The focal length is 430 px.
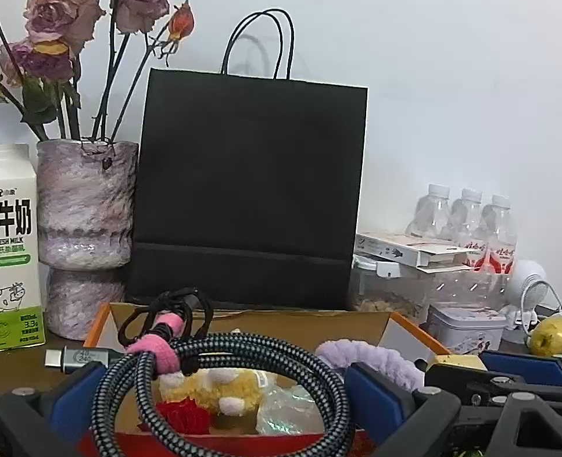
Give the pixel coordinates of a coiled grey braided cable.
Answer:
(104,413)

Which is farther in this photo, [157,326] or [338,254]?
[338,254]

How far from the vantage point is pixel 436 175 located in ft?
2.101

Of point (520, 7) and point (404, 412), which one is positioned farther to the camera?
point (520, 7)

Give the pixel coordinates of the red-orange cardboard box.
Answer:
(211,441)

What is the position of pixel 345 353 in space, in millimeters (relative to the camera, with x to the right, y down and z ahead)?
(50, 94, 318)

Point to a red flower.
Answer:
[184,416]

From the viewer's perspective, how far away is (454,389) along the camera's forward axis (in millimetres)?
170

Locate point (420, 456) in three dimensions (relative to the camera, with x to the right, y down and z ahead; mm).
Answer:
(27, 41, 70)

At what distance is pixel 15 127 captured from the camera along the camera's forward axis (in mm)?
530

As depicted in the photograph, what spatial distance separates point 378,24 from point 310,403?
1.762 ft

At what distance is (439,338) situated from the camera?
0.549m

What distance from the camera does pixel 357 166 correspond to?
1.607 feet

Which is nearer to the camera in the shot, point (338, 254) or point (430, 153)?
point (338, 254)

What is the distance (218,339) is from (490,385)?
112 millimetres

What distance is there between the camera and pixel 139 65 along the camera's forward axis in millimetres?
542

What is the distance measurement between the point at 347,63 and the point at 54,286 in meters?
0.498

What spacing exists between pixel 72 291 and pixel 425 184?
51.9cm

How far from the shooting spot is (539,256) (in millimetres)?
696

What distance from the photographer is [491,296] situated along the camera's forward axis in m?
0.633
